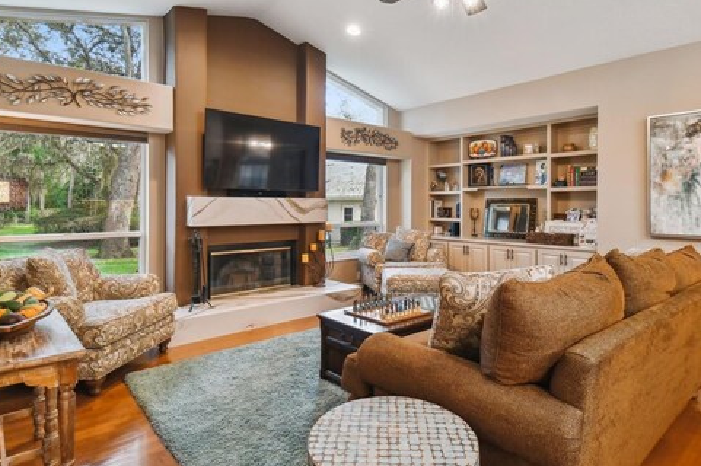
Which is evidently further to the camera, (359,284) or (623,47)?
(359,284)

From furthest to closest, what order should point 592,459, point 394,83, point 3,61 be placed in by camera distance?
1. point 394,83
2. point 3,61
3. point 592,459

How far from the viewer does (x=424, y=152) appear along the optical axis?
270 inches

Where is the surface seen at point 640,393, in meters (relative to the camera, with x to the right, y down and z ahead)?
(1.21, 0.67, 1.73)

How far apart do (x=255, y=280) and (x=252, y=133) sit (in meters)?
1.74

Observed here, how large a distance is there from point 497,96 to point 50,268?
16.6ft

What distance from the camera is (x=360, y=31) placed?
15.9ft

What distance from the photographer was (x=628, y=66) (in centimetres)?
423

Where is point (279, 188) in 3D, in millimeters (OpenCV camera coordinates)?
(-829, -530, 5085)

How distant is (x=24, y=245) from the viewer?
13.3 ft

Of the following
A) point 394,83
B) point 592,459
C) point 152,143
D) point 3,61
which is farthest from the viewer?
point 394,83

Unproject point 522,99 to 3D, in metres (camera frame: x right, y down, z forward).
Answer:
(2.14, -1.66, 5.14)

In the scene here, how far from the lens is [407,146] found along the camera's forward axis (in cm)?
656

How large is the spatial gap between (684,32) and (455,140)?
10.8ft

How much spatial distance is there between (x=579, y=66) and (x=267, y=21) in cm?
360

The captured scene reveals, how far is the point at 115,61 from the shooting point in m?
4.47

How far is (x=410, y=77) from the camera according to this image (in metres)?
5.64

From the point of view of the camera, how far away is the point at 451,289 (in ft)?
5.92

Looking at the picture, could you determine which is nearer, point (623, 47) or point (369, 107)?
point (623, 47)

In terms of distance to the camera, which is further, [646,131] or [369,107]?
[369,107]

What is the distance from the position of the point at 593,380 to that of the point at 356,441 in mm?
812

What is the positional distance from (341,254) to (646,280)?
4605 mm

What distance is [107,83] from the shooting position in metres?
4.03
